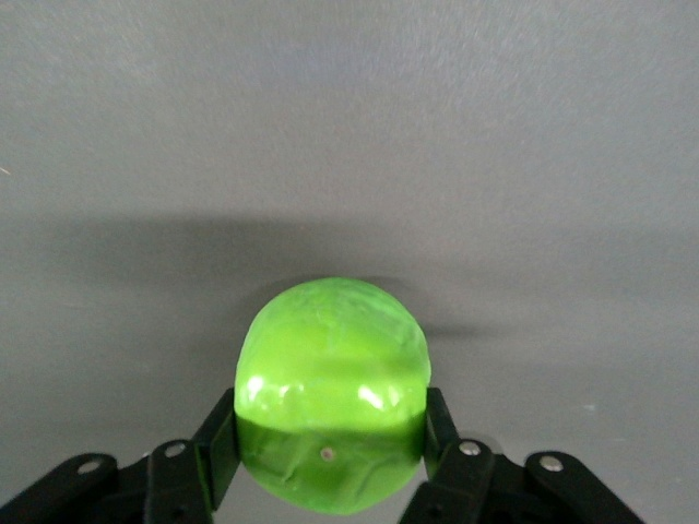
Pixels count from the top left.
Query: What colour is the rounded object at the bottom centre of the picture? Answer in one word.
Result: Green
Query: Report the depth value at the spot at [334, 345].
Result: roughly 129 mm
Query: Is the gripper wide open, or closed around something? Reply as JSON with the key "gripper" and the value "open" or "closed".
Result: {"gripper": "closed"}
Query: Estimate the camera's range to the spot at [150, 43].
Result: roughly 158 mm
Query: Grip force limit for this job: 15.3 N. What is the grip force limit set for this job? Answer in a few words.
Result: 15.3 N
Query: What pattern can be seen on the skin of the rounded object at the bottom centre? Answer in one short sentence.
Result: It has paler, wavy streaks that look like marbling.
